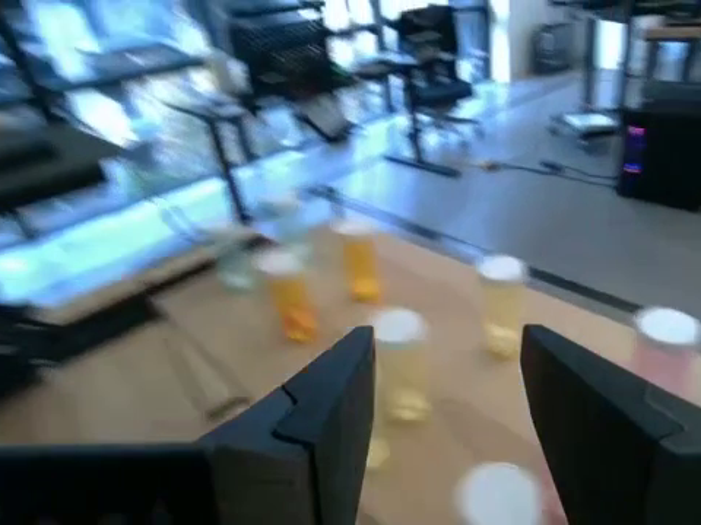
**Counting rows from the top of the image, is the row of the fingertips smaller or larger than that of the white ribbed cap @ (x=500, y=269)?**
larger

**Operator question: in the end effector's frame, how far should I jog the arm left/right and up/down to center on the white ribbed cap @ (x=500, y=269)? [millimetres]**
40 mm to the right, 43 mm down

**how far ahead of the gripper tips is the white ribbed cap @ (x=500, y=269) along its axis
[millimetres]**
157 mm

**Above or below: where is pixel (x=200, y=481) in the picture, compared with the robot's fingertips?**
below

